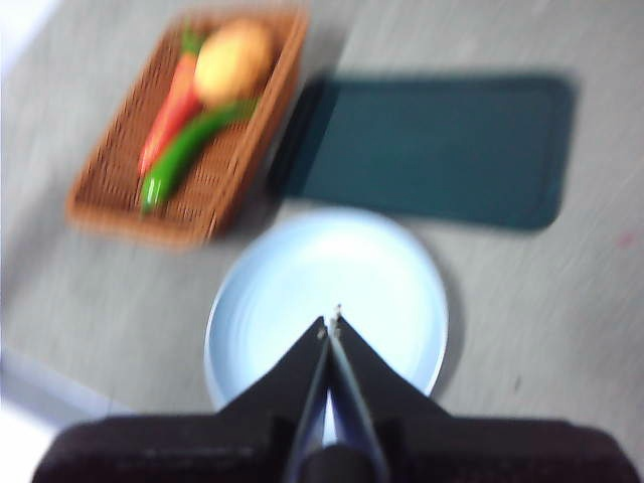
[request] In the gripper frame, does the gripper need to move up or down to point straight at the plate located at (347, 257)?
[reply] down
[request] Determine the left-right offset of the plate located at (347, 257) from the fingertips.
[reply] right 0.6 inches
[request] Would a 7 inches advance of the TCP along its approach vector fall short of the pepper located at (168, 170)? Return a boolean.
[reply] true
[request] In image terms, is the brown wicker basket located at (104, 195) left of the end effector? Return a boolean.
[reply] true
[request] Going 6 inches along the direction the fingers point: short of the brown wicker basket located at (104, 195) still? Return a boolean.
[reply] true
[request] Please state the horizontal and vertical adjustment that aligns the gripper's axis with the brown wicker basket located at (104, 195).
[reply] left 9.5 inches, down 2.4 inches
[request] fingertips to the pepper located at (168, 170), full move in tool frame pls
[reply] left 6.6 inches, down 1.3 inches, forward 14.0 inches
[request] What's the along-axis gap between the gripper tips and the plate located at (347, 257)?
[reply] around 9.8 inches
